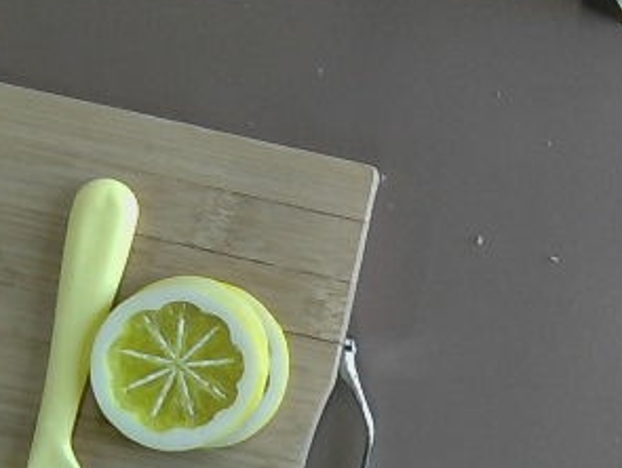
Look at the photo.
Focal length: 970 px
The estimated depth of the spot at pixel 574,422 from the camera is 36 centimetres.
The spot at pixel 216,403 sits 34 centimetres from the camera.
The estimated depth of the spot at pixel 53,43 from the camera is 38 centimetres.
